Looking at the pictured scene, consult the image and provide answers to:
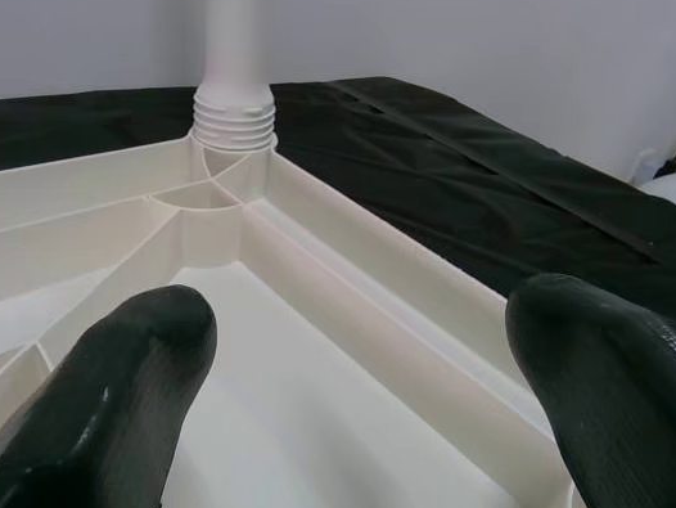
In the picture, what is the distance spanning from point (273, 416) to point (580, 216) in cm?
29.1

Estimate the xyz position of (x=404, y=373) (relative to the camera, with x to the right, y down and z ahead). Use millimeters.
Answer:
(26, 46, 202)

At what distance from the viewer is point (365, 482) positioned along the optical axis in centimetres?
16.5

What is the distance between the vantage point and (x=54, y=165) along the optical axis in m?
0.26

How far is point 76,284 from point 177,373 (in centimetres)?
16.8

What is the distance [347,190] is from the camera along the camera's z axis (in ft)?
1.10

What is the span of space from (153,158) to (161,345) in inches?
9.78

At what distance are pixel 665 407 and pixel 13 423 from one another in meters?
0.08

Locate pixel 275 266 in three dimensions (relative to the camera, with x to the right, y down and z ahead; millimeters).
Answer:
(-29, 6, 244)

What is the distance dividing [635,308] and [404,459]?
4.72 inches

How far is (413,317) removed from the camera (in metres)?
0.24

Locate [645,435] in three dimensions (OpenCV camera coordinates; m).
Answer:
(0.039, 0.023, 0.067)

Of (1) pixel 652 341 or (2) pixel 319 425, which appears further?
(2) pixel 319 425

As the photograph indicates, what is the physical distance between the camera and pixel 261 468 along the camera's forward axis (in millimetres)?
161

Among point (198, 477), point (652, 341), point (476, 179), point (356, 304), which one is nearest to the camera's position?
point (652, 341)

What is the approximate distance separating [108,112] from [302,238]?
19.9 centimetres

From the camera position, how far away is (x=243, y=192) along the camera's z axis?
296 millimetres

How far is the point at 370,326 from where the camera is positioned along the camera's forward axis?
21.2 centimetres

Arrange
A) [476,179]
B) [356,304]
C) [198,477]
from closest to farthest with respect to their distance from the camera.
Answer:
1. [198,477]
2. [356,304]
3. [476,179]

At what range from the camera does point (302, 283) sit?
0.765ft

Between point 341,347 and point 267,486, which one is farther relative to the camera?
point 341,347

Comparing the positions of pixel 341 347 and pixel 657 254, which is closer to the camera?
pixel 341 347

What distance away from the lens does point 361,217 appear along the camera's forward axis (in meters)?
0.26
